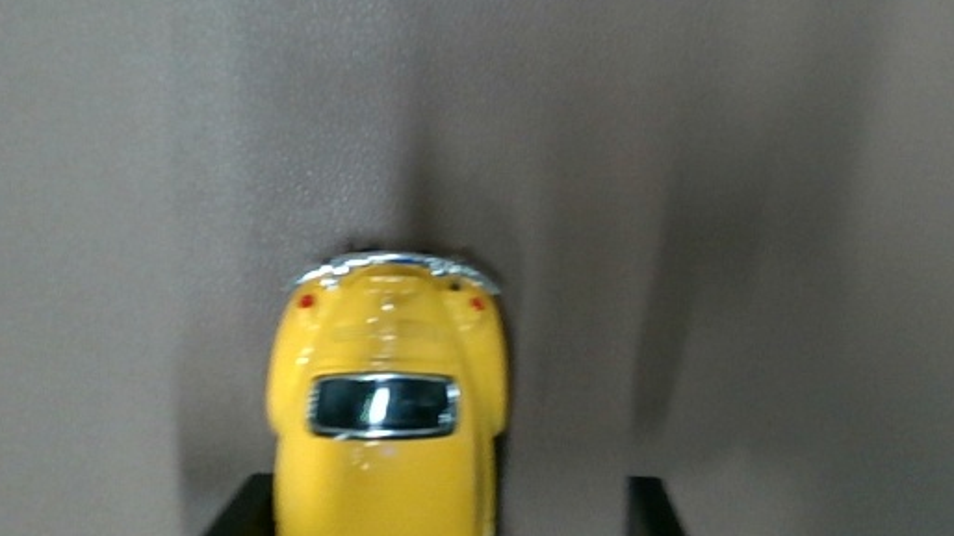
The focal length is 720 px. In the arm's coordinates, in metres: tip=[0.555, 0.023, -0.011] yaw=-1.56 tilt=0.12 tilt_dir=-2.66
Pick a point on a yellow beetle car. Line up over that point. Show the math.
Yellow beetle car: at (386, 494)
Spot straight below the gripper: (458, 504)
Offset right in the image: about -0.011 m
Offset up in the image: about 0.026 m
Image right, in the arm's axes = (cos(yaw), sin(yaw)) = (cos(-1.56), sin(-1.56)) = (0.011, -1.000)
Image up, in the arm's axes = (-sin(yaw), cos(yaw)) = (1.000, 0.011)
Move = offset right * image right + offset up * image up = -0.011 * (0.011, -1.000) + 0.026 * (1.000, 0.011) = (0.026, 0.011) m
New position = tip + move = (0.555, 0.023) + (0.026, 0.011) = (0.581, 0.034) m
Distance to move = sqrt(0.026^2 + 0.011^2) = 0.028 m
Already lined up (within 0.02 m)? 0.028 >= 0.02, so no
